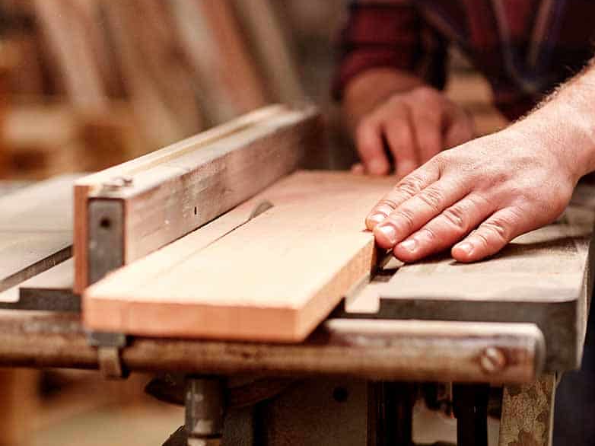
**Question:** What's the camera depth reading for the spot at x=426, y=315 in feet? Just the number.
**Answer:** 4.3

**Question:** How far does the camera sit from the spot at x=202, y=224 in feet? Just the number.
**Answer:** 5.0

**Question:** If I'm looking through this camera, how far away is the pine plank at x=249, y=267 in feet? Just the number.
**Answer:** 4.3

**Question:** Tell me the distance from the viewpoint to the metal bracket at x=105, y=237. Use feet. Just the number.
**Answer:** 4.3

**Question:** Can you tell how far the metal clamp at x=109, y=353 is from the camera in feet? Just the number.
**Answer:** 4.2

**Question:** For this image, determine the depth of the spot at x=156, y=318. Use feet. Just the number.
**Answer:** 4.0

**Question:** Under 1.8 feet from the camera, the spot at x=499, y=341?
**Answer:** No

